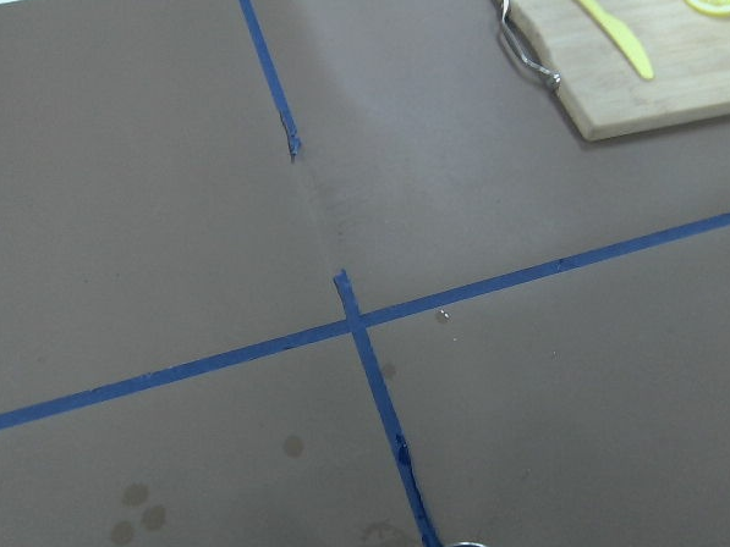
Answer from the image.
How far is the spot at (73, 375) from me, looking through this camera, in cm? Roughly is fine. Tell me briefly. Estimated at 36 cm.
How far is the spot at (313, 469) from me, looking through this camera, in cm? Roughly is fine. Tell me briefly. Estimated at 33 cm.
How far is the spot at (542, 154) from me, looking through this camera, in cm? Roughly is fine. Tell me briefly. Estimated at 50 cm.
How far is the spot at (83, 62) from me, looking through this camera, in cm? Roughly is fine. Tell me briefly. Estimated at 53 cm.
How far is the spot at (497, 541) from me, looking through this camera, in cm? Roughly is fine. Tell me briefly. Estimated at 32 cm.
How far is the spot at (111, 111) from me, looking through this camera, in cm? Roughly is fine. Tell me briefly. Estimated at 49 cm.
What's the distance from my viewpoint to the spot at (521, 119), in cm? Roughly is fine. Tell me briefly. The depth is 52 cm.
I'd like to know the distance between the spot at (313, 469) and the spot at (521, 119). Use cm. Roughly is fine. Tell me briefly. Looks like 36 cm.
